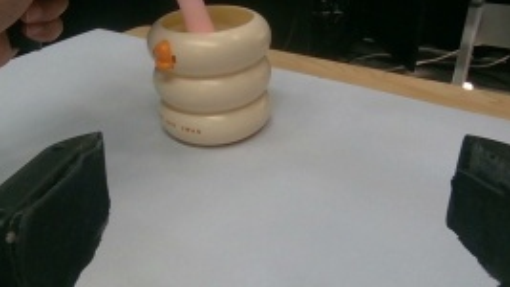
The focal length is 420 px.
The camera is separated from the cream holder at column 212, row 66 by 31.4 cm.
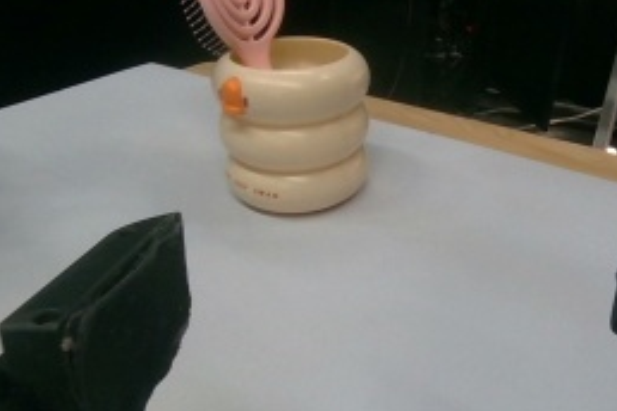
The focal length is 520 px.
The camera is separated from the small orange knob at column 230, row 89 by 30.7 cm.
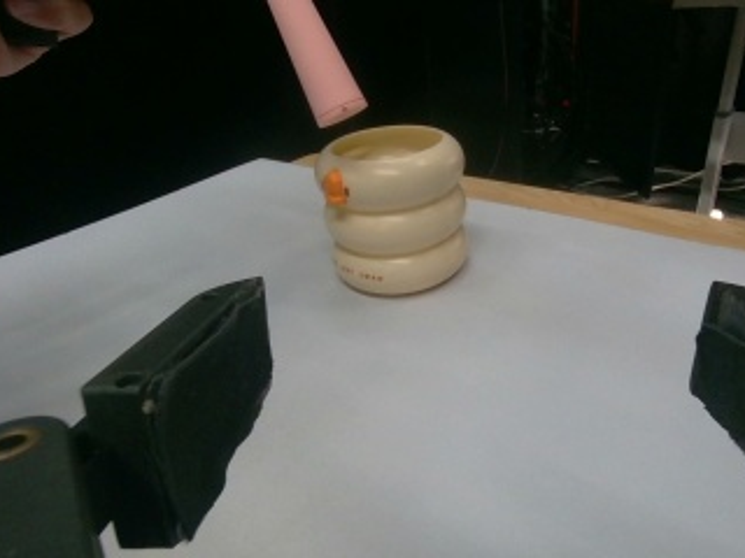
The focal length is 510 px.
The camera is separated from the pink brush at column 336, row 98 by 27.3 cm.
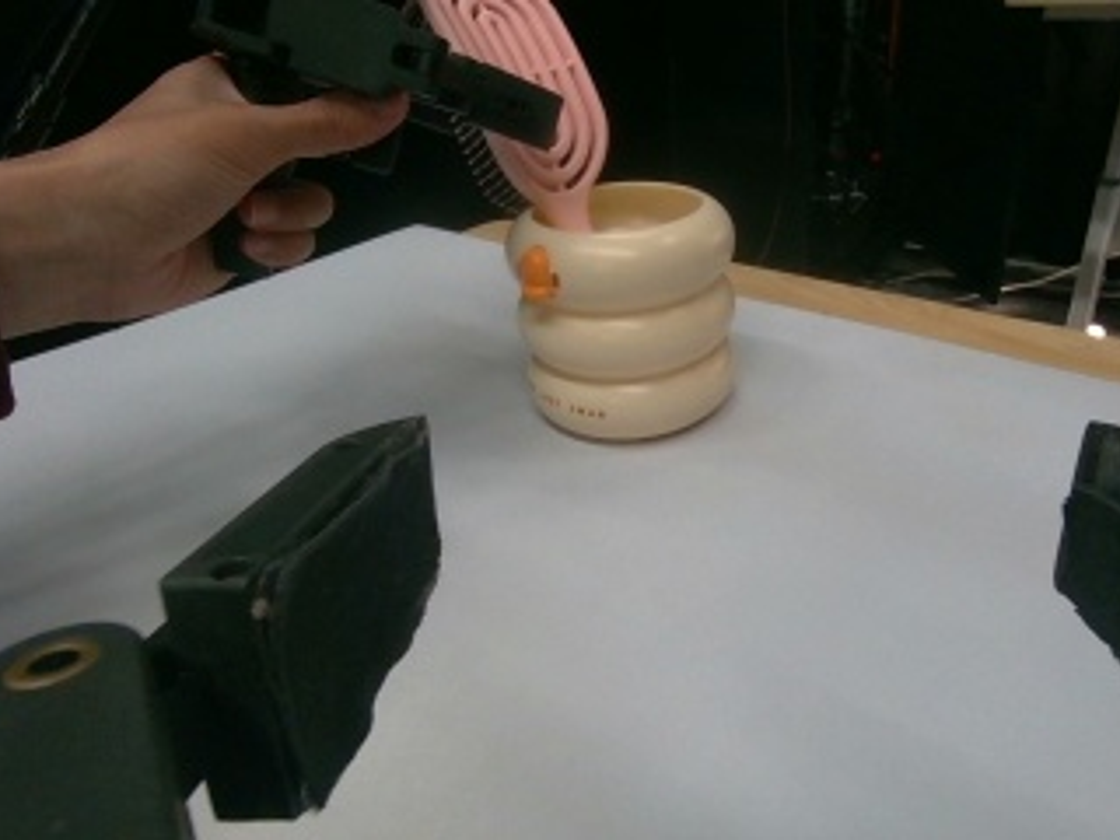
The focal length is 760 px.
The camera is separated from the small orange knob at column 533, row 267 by 31.1 cm.
